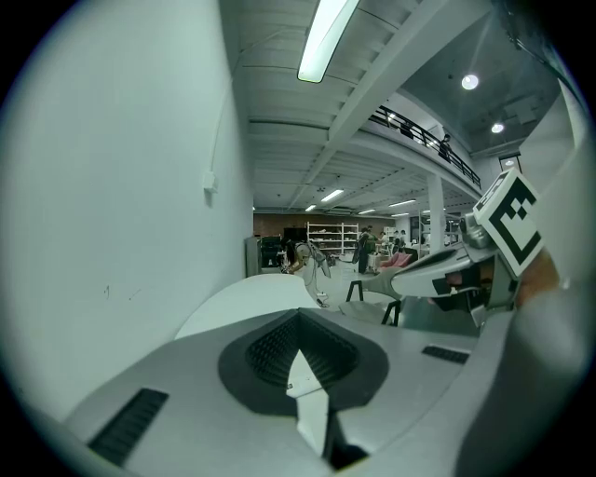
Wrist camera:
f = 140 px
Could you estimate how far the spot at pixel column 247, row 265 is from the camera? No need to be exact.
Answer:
About 1.7 m.
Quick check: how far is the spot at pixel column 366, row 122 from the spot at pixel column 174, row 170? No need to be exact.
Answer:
About 2.5 m.
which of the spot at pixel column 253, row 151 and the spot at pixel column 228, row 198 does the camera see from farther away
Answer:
The spot at pixel column 253, row 151.
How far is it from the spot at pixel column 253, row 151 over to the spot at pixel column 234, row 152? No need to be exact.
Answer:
About 1.5 m.
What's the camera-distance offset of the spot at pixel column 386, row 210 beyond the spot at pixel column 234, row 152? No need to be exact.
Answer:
About 3.7 m.
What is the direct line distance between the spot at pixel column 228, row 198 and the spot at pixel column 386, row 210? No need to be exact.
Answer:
About 5.5 m.
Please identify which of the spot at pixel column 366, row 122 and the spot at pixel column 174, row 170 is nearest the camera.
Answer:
The spot at pixel column 174, row 170.
